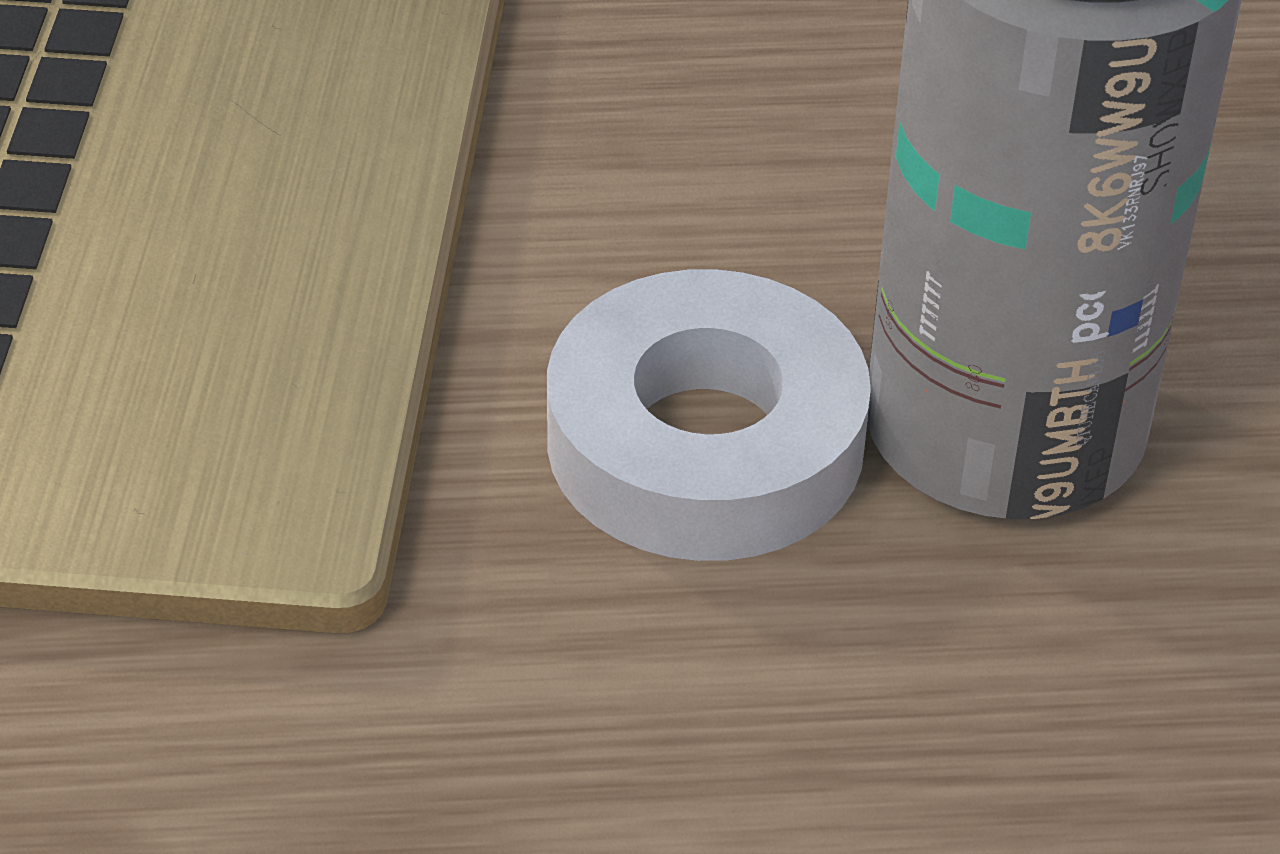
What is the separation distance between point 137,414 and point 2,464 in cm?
3.0

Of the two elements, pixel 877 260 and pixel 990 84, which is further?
pixel 877 260

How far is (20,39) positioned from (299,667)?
0.664 ft

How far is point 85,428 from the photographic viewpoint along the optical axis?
23.72 inches

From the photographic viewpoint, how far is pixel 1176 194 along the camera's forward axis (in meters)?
0.542

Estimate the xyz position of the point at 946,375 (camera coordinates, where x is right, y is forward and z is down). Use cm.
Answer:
(6.2, 57.5, -1.0)

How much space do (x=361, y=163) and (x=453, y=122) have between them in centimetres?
2.6

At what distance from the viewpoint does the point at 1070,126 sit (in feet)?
1.703

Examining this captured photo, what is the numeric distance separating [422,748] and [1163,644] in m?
0.153

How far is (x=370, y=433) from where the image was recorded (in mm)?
603

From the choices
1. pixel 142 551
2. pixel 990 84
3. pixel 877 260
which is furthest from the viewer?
pixel 877 260

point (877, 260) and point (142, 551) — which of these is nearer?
point (142, 551)

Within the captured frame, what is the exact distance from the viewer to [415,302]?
63.1 cm

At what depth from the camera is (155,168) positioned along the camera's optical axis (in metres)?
0.661

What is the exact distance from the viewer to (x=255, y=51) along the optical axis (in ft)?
2.266

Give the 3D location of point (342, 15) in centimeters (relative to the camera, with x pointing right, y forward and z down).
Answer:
(-7.4, 70.1, -10.2)

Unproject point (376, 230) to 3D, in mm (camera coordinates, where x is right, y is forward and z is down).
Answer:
(-60, 647, -45)

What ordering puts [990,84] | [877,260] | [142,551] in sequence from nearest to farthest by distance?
[990,84], [142,551], [877,260]

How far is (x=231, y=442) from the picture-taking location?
0.600 metres

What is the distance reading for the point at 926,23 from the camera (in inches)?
20.72
